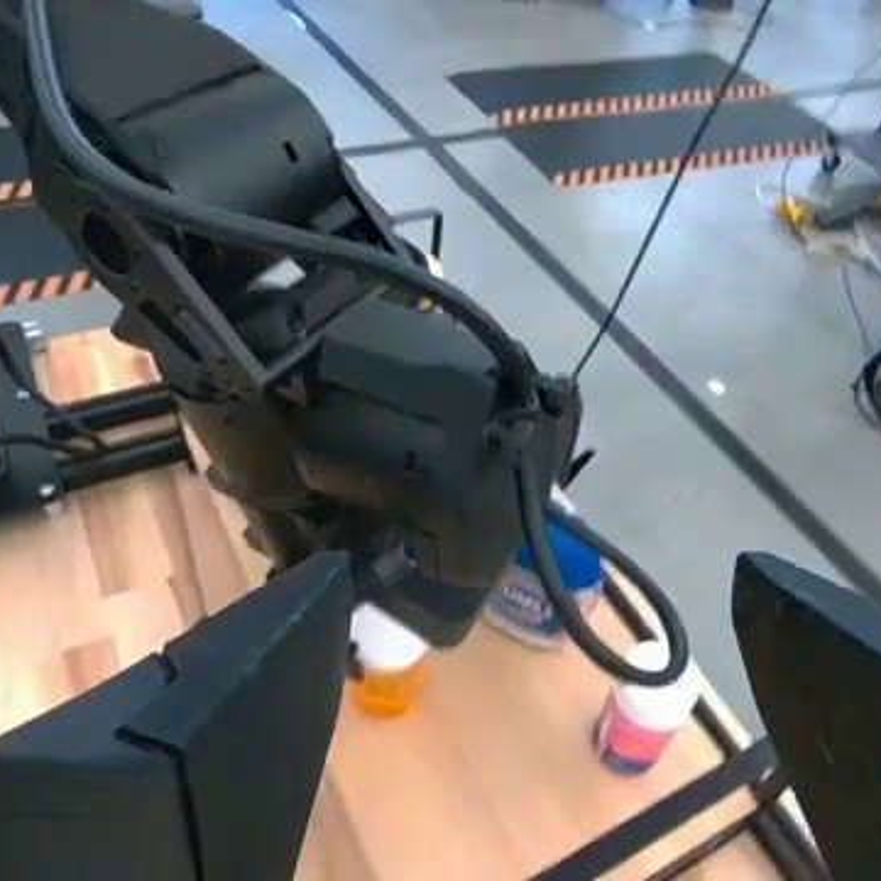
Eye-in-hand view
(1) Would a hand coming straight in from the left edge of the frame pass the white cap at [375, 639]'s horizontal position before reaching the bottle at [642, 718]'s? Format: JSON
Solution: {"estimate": "yes"}
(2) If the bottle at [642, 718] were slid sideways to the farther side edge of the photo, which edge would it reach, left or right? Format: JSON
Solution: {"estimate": "left"}
